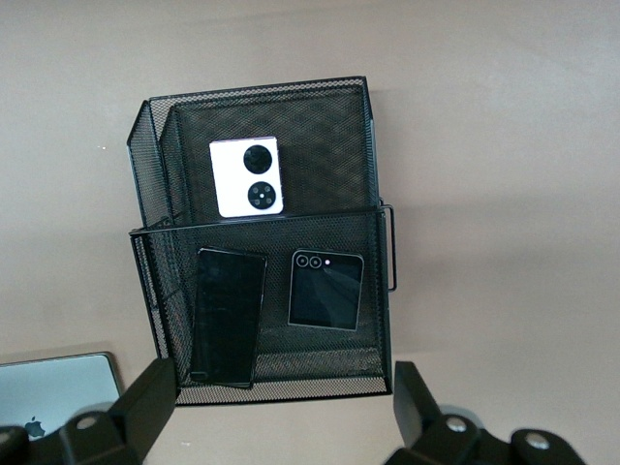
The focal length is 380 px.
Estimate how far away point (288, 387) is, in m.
0.411
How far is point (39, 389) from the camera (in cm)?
58.5
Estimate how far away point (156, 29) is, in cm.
46.2
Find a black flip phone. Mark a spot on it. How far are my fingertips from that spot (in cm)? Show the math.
Where the fingertips would meet: at (287, 370), depth ≈ 16.4 cm
Black flip phone: at (231, 275), depth ≈ 39.1 cm
Ahead = object depth - fingertip depth = 39.1 - 16.4 = 22.7 cm
Right of the fingertips ≈ -7.4 cm
Down from the fingertips ≈ -1.6 cm
Straight-line distance = sqrt(ahead^2 + right^2 + down^2) = sqrt(22.7^2 + (-7.4)^2 + (-1.6)^2) = 23.9 cm
